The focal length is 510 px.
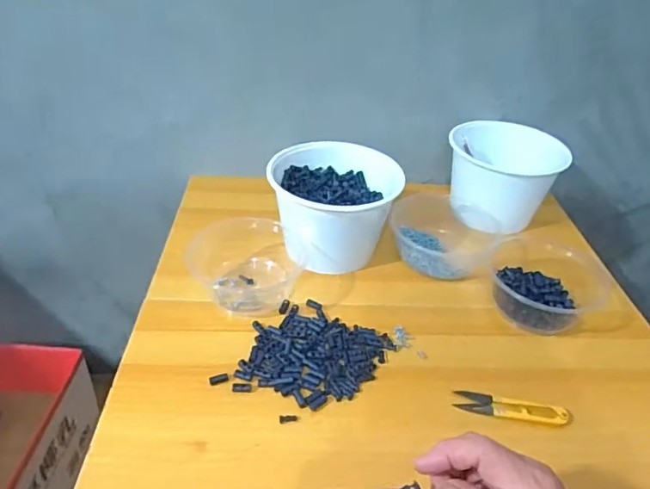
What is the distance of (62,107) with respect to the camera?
75.9 centimetres

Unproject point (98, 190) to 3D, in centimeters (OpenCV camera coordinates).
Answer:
(-36.4, -8.6, 82.5)

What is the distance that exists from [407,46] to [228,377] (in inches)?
19.29

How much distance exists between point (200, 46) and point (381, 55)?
10.03 inches

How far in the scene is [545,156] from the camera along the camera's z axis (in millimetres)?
670

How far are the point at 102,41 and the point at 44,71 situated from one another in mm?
98

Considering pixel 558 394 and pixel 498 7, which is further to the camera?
pixel 498 7

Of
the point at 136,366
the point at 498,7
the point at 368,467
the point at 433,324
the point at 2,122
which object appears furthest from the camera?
the point at 2,122

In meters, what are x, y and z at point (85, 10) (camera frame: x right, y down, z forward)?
(-0.325, -0.317, 0.697)

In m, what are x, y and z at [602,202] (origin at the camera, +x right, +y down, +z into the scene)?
(0.440, -0.066, 0.815)

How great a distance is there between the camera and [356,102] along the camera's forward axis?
0.750 m

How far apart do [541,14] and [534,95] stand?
0.351 ft

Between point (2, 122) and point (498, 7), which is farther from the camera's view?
point (2, 122)

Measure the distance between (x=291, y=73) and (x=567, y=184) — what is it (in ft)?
1.476

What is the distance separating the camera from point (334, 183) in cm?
65.9

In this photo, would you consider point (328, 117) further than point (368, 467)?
Yes

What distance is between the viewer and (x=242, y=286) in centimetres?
59.7

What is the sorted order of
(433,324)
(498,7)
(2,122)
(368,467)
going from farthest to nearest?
(2,122) → (498,7) → (433,324) → (368,467)

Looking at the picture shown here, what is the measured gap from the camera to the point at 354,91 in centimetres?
74.2

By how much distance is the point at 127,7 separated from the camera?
69.8 cm

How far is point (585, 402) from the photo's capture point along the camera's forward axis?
0.496 m

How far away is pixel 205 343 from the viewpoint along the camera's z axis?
0.531 m

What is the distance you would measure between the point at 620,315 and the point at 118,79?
73.2cm
